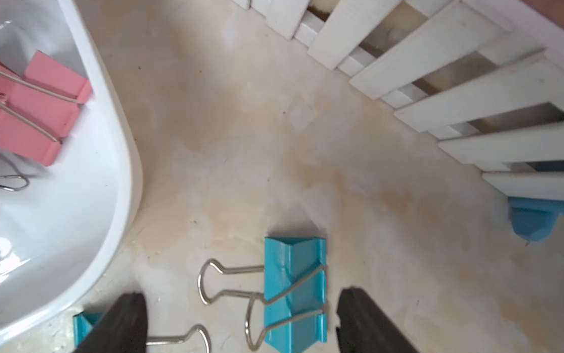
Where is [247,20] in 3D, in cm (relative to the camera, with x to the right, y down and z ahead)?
(-2.2, -9.0, 19.9)

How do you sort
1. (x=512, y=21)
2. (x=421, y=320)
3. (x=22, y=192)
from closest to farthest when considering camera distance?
(x=512, y=21) → (x=22, y=192) → (x=421, y=320)

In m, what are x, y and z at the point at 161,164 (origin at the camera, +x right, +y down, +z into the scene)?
(-0.071, -0.007, 0.192)

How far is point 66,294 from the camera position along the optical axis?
12.3cm

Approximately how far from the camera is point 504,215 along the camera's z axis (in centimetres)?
22.4

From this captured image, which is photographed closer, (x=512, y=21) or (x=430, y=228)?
(x=512, y=21)

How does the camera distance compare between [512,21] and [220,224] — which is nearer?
[512,21]

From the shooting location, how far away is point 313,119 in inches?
8.11

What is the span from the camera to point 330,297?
207 mm

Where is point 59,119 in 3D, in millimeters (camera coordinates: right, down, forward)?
(-124, -29, 171)

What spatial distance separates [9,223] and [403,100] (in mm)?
230

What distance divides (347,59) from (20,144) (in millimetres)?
183

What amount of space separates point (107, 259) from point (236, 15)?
14.8 cm

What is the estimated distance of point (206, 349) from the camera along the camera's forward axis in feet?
0.643

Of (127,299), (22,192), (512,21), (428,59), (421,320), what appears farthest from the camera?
(421,320)

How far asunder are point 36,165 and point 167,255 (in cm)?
9.0

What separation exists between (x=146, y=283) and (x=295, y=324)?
83 mm

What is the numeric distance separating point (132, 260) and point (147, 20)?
133 mm

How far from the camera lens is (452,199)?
21.9 centimetres

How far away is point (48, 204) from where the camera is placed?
0.588 ft

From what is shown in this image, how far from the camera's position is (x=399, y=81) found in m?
0.176

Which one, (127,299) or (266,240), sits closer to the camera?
(127,299)

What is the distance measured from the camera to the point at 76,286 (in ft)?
0.407
